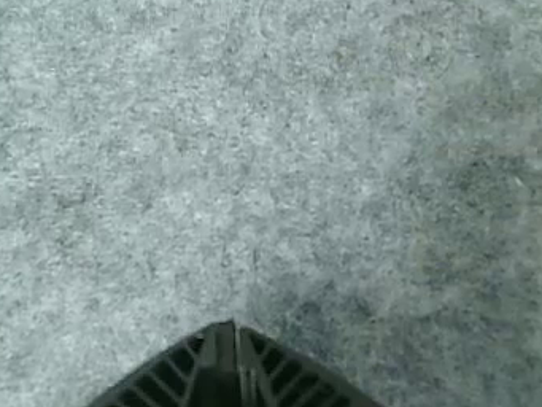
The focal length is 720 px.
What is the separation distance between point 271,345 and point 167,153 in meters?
0.067

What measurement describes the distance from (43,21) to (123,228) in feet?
0.197

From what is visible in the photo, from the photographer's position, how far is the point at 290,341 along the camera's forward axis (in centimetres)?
15.9

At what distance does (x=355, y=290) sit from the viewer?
161mm

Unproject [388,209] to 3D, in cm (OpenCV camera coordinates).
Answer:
(2.7, 0.1, 16.7)

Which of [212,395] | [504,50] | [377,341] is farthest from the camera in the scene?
[504,50]

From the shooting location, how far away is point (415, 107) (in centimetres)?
17.5

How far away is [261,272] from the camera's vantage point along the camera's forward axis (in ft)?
0.536

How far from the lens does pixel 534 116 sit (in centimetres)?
17.2

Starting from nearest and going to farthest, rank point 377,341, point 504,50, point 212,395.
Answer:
1. point 212,395
2. point 377,341
3. point 504,50

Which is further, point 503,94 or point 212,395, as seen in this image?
point 503,94

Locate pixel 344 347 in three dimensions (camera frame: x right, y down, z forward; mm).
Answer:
(16, 32, 158)

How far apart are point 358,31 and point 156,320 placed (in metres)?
0.087

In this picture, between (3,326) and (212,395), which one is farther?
(3,326)

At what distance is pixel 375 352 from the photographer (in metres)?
0.157

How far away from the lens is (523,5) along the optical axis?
0.182 m

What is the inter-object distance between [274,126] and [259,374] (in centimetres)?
7.6

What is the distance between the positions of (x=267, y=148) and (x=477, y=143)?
0.164 feet

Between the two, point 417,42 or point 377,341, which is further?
point 417,42

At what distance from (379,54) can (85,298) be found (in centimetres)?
9.2

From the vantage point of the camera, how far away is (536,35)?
0.587 feet

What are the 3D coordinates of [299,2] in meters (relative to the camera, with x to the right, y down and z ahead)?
(0.007, -0.051, 0.185)

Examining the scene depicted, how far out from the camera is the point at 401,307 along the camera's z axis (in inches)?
6.29
